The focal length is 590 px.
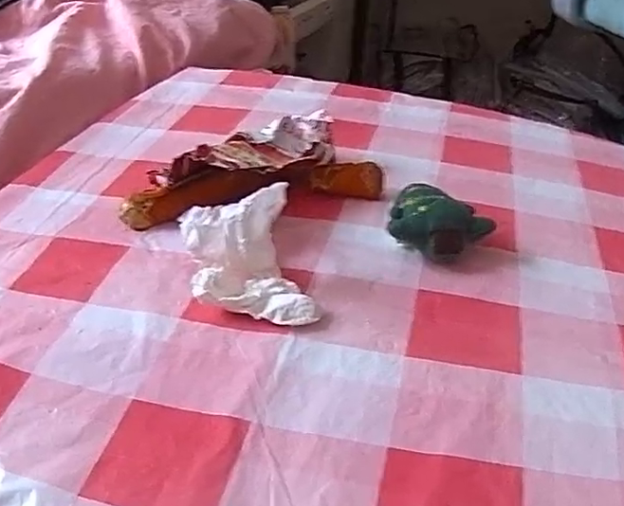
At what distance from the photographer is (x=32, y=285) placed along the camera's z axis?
1.000 feet

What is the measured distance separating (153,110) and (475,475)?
42.8 centimetres

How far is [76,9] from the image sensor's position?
2.086 ft

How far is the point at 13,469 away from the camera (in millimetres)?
204

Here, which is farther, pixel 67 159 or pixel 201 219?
pixel 67 159

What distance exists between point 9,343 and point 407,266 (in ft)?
0.710

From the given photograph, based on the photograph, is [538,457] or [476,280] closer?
[538,457]

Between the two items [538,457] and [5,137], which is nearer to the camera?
[538,457]

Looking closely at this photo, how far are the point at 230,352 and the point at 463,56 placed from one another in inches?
55.32

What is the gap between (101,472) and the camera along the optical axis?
0.206m

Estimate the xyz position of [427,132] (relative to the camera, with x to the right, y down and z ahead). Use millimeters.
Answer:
(93, -104, 480)

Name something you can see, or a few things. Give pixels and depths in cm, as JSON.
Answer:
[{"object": "orange-brown snack wrapper", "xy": [243, 178], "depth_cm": 36.0}, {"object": "green wrapper", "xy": [437, 221], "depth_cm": 31.9}, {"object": "crumpled white tissue", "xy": [247, 268], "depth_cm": 29.8}, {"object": "red-and-white checked table", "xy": [442, 434], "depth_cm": 22.3}]

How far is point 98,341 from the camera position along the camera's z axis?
26.9cm

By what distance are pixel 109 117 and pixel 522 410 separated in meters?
0.430

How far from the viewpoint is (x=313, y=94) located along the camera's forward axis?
1.777ft

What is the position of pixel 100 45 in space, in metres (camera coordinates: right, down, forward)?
(-0.231, -0.234, 0.581)

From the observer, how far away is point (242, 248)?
0.962ft

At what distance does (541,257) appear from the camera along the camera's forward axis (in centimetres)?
33.4
